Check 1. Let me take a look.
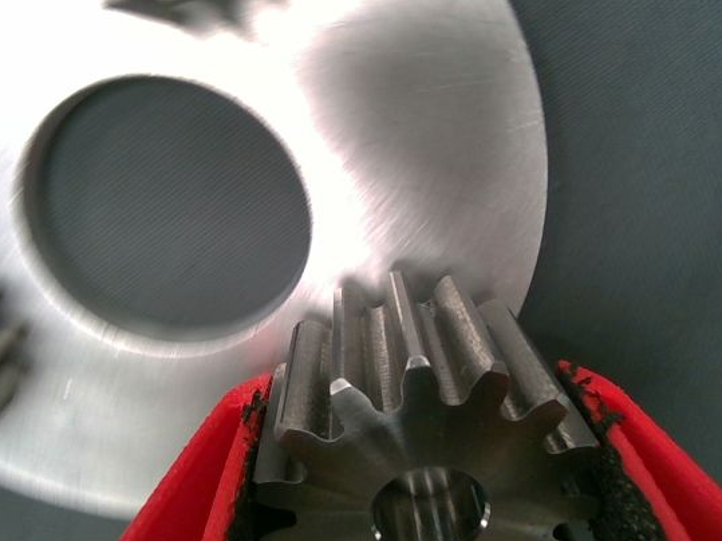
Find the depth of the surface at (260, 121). 3.6 inches
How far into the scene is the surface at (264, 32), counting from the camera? 3.3 inches
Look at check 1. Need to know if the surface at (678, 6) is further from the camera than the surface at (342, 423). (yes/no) yes
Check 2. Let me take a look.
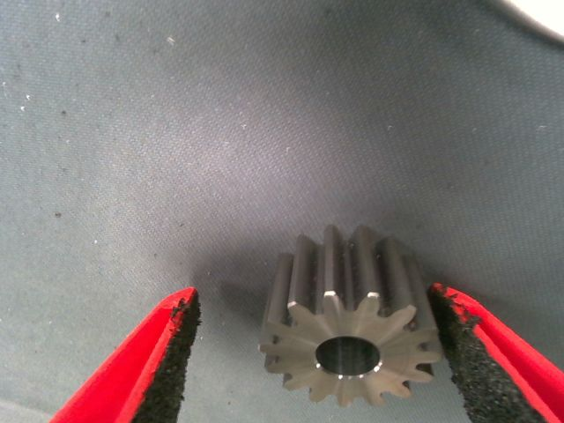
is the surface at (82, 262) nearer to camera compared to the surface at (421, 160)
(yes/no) no
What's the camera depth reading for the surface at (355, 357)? 3.3 inches
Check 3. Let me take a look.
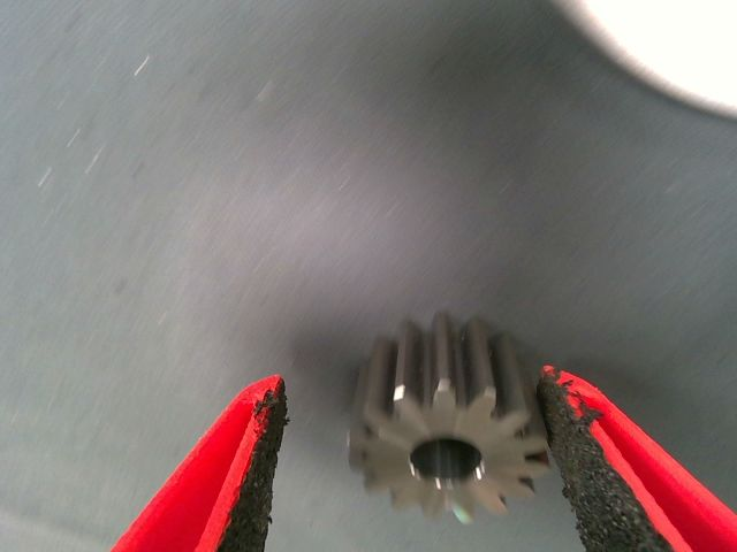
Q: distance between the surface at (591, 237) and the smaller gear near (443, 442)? 2.0 inches
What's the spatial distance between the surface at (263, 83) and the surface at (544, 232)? 2.4 inches
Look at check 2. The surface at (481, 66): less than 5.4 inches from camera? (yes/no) yes
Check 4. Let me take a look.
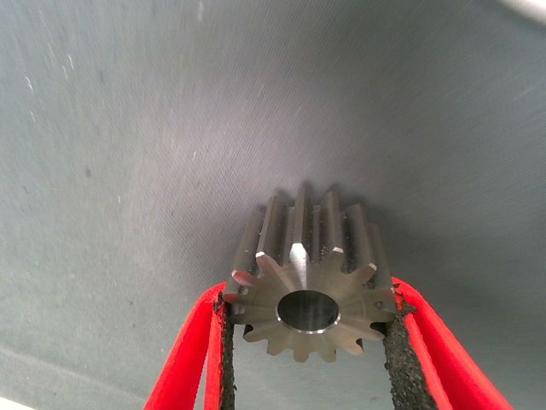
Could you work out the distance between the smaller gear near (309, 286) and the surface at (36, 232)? 4.1 inches
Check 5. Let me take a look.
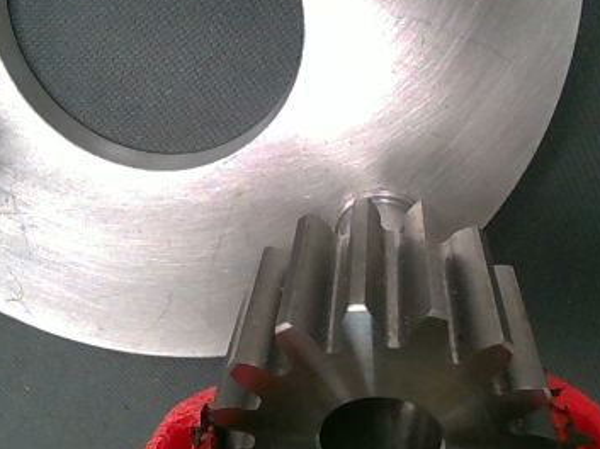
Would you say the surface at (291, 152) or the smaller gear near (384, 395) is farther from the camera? the surface at (291, 152)
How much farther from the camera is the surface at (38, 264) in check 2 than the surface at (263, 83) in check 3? 1.0 inches
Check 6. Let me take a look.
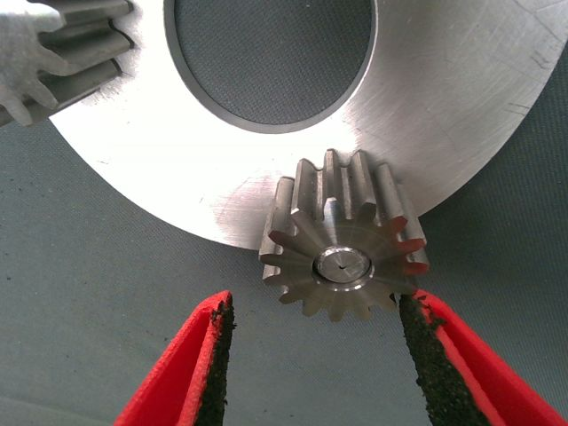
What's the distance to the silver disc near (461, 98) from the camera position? 3.3 inches
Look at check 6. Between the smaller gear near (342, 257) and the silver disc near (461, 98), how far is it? 2.0 inches
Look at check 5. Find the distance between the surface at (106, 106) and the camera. 4.5 inches
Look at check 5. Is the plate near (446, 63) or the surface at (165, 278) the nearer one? the plate near (446, 63)
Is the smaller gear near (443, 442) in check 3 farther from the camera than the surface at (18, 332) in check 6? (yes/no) no
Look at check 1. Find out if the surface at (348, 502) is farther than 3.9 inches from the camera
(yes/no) no
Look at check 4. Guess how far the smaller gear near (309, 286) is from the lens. 3.0 inches
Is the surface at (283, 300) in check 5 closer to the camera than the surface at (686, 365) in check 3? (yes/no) yes
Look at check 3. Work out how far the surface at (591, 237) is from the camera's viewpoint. 3.4 inches
